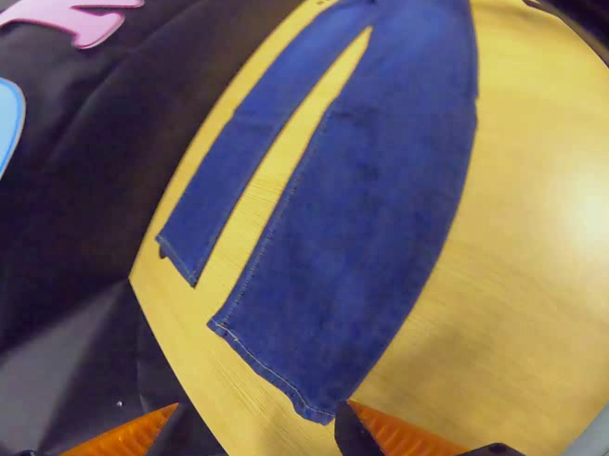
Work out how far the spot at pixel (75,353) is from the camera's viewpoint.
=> 40 cm.
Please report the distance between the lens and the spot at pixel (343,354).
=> 21 cm.
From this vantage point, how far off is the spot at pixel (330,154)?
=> 31 cm.
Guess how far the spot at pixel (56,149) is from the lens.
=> 34 cm.
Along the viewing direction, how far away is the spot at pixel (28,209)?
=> 33 cm.
